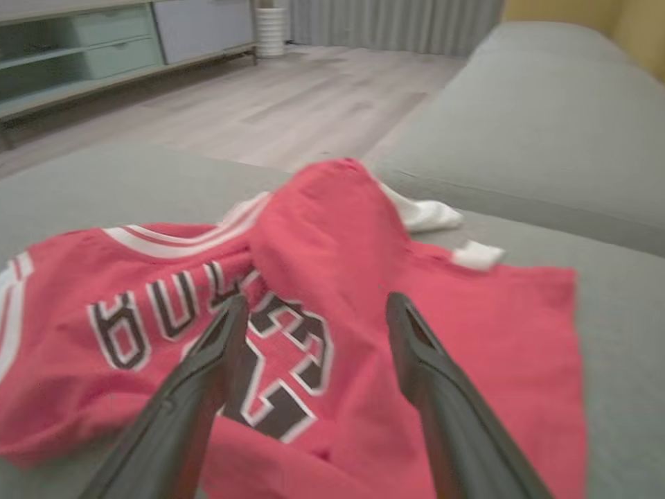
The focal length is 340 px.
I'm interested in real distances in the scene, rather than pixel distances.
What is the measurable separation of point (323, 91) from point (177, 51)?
0.925m

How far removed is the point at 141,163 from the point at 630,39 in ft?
6.676

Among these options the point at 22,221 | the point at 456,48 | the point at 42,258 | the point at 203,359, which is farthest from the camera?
the point at 456,48

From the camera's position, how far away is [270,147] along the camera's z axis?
146.3 cm

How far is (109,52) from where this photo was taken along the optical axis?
5.775 ft

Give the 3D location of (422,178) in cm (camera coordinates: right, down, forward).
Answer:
(12.6, -10.0, 50.0)

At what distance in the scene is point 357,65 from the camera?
110.77 inches

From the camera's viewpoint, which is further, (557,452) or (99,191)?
(99,191)

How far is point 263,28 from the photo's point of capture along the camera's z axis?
2882 mm

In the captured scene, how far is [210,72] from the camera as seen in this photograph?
8.702ft

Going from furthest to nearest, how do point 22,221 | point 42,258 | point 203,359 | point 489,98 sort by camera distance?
point 489,98, point 22,221, point 42,258, point 203,359

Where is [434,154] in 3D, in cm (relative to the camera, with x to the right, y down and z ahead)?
(15.0, -13.9, 52.4)

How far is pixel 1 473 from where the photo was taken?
0.144 metres

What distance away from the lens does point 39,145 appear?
4.941 ft

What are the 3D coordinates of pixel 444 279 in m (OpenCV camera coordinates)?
(0.078, 0.021, 0.242)

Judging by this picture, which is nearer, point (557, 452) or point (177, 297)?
point (557, 452)

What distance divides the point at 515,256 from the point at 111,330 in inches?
11.29

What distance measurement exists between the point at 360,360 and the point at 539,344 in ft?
0.359

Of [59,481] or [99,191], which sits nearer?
[59,481]

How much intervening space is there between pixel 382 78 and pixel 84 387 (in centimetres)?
261.9

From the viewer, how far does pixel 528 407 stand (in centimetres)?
16.5

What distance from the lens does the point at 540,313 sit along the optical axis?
0.210 m

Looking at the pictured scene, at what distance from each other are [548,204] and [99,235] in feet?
1.597
